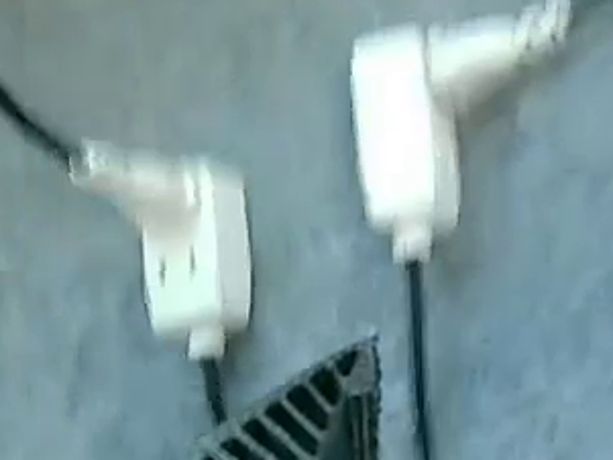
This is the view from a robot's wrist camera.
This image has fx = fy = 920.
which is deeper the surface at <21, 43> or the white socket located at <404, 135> The surface at <21, 43>.
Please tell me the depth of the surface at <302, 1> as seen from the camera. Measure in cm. 30.3 centimetres.
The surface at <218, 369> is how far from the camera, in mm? 293 millimetres.
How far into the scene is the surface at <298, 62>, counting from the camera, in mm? 300 millimetres.
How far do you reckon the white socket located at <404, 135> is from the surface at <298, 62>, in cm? 7.1 centimetres.
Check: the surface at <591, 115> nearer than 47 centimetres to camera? Yes.
